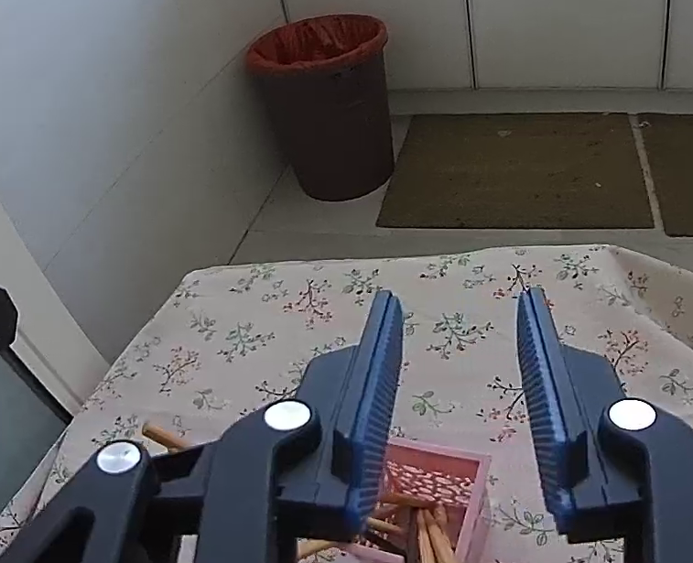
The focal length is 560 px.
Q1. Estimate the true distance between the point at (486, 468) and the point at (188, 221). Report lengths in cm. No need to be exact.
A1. 72

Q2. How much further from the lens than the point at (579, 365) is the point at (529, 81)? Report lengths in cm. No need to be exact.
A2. 98

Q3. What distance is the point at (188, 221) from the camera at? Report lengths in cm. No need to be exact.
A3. 90

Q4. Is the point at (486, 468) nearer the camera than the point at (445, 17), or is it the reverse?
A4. point at (486, 468)

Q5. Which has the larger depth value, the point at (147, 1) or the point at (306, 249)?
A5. point at (306, 249)

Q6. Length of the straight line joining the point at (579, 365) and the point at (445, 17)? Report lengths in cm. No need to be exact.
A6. 108

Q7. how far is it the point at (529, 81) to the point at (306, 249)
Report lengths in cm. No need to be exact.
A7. 57

